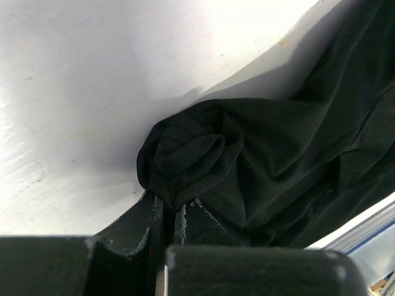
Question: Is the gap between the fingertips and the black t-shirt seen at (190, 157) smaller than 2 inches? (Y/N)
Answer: Y

